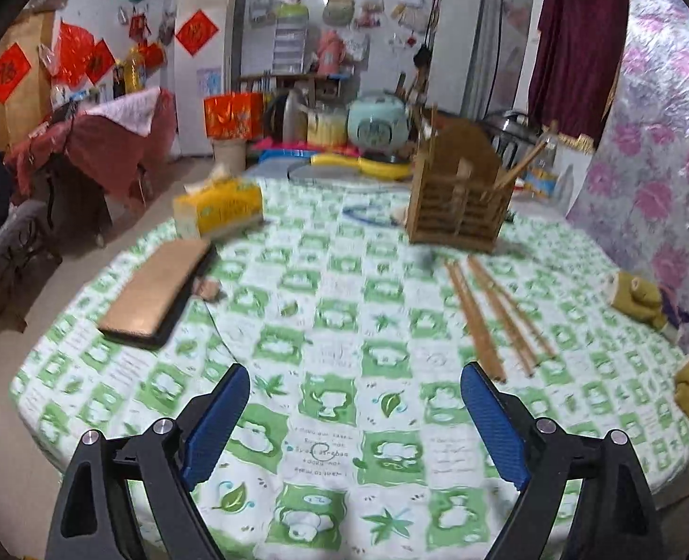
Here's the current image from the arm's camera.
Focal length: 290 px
what depth is the point at column 461, row 58 at
In inches, please.

65.2

distance from the point at column 483, row 335 to the point at column 505, row 193, in inches?

9.0

Depth reading at the point at column 241, row 518, in inches?

4.8

